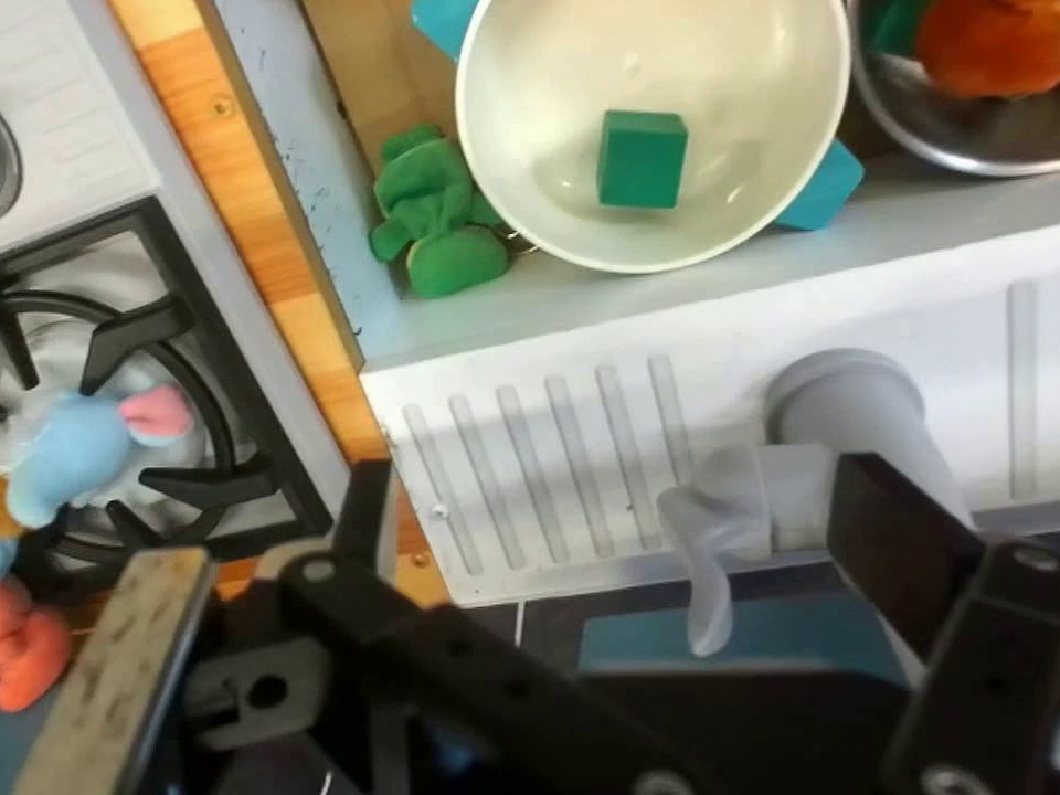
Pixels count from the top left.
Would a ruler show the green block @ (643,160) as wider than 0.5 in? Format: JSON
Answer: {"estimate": true}
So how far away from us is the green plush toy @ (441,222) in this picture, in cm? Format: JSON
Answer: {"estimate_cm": 33.3}
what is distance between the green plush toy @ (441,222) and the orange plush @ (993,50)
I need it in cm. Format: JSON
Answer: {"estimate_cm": 19.6}
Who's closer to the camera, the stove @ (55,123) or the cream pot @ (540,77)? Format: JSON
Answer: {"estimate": "stove"}
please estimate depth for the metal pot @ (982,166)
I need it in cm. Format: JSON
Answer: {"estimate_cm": 26.7}
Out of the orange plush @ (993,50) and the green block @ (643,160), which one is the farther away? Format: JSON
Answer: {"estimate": "green block"}
